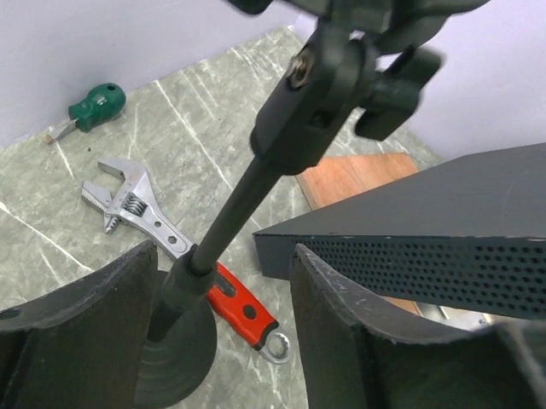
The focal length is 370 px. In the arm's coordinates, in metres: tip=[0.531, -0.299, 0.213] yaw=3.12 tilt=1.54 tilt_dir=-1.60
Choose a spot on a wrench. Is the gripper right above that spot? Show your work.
Wrench: at (137, 209)
Spot straight below the gripper: (223, 249)
Error right in the picture ≈ -0.035 m
Error up in the picture ≈ 0.130 m
Picture right, in the arm's axes = (cos(yaw), sin(yaw)) = (cos(3.12), sin(3.12)) = (-1.000, 0.022)
Picture up, in the arm's axes = (-sin(yaw), cos(yaw)) = (-0.022, -1.000)
Move = error right × picture right + error up × picture up = -0.035 × (-1.000, 0.022) + 0.130 × (-0.022, -1.000) = (0.032, -0.131) m
New position = tip + move = (0.531, -0.299) + (0.032, -0.131) = (0.563, -0.430) m
Distance to move = √(0.032² + (-0.131)²) = 0.135 m
Lined up (within 0.02 m)? 0.135 ≥ 0.02, so no
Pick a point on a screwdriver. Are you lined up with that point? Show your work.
Screwdriver: at (95, 104)
Spot straight below the gripper: (223, 249)
Error right in the picture ≈ -0.098 m
Error up in the picture ≈ 0.230 m
Picture right, in the arm's axes = (cos(yaw), sin(yaw)) = (cos(3.12), sin(3.12)) = (-1.000, 0.022)
Picture up, in the arm's axes = (-sin(yaw), cos(yaw)) = (-0.022, -1.000)
Move = error right × picture right + error up × picture up = -0.098 × (-1.000, 0.022) + 0.230 × (-0.022, -1.000) = (0.093, -0.232) m
New position = tip + move = (0.531, -0.299) + (0.093, -0.232) = (0.624, -0.531) m
Distance to move = √(0.093² + (-0.232)²) = 0.250 m
Lined up (within 0.02 m)? 0.250 ≥ 0.02, so no
